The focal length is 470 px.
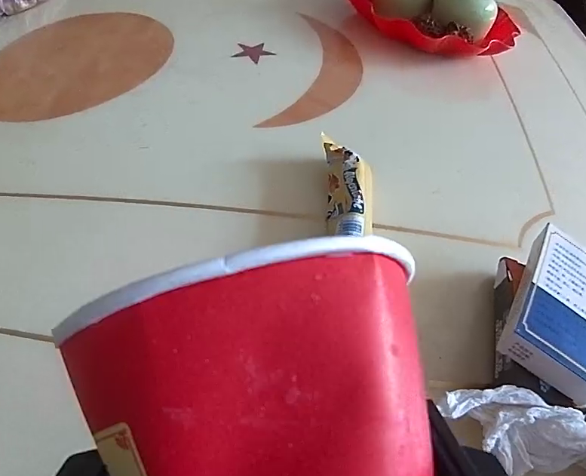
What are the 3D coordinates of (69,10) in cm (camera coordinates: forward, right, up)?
(45.8, -25.9, 27.9)

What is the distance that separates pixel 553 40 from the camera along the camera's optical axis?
20.52 inches

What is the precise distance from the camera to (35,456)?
18.9 cm

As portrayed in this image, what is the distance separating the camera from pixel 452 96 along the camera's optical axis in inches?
15.40

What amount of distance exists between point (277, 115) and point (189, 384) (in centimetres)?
30.0

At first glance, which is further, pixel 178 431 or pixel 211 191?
pixel 211 191

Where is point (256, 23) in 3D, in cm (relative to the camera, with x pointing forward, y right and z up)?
(43.9, -3.6, 22.0)

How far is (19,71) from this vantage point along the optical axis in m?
0.381

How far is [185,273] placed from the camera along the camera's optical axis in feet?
0.250

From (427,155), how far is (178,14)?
0.302 meters

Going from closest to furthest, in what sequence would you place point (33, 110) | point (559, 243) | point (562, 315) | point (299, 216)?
point (562, 315)
point (559, 243)
point (299, 216)
point (33, 110)

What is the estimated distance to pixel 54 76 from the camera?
1.221 ft

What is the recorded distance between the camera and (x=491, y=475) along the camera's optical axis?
3.08 inches

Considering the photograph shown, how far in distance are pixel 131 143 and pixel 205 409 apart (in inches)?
11.29

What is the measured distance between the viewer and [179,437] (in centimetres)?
7.0

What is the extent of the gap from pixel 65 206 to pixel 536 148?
37.7 cm

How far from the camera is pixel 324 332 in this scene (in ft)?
0.255

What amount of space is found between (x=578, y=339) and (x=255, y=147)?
9.47 inches

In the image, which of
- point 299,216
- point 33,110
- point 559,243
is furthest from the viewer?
point 33,110

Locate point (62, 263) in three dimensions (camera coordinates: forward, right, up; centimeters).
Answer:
(25.7, -14.0, -1.3)

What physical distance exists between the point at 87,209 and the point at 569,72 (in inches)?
21.24

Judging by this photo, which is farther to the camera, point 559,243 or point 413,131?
point 413,131

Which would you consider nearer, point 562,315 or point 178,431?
point 178,431
